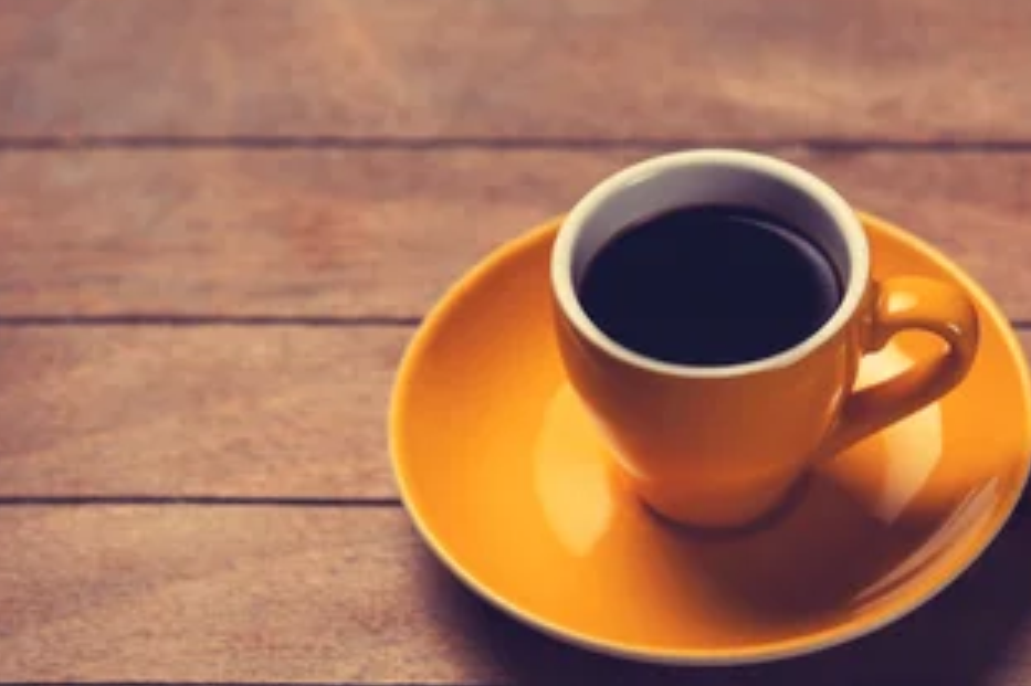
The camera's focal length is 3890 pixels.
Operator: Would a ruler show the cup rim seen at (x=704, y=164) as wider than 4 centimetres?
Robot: yes
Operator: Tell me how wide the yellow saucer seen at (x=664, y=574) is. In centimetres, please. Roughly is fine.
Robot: 12 centimetres
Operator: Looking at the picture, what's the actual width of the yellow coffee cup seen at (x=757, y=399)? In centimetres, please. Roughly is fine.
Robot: 8 centimetres
